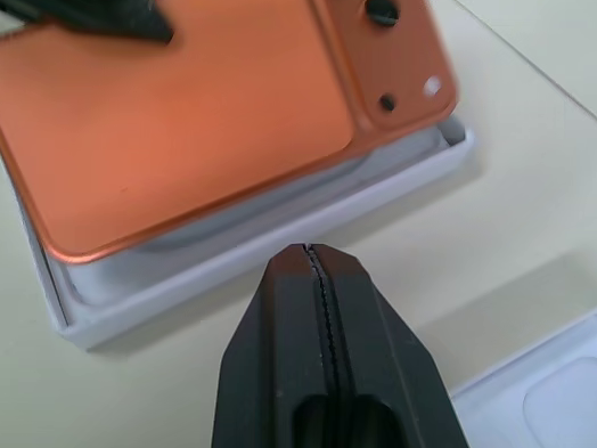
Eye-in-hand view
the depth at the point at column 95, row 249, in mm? about 142 mm
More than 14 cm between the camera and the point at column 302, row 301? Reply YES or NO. NO
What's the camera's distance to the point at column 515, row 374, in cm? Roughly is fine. about 17 cm
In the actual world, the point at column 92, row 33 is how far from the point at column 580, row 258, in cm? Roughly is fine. about 21 cm
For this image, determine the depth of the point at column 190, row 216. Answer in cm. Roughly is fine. about 15 cm
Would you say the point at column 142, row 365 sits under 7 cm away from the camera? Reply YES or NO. NO
